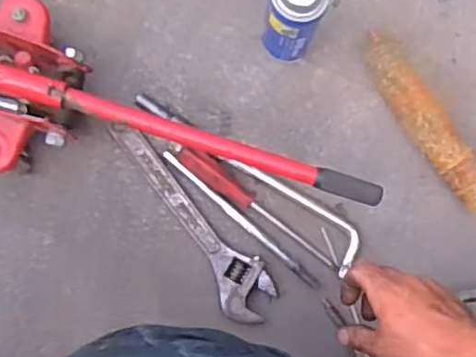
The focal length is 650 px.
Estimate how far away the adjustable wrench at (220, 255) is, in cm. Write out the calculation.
Edge pixels: (132, 129), (255, 324)
Real size across the line of sight ≈ 26.8 cm
Apparent size = √((255 - 132)² + (324 - 129)²) = 231 px
Depth = focal length × real size / apparent size = 650 × 26.8 / 231 = 75.4 cm
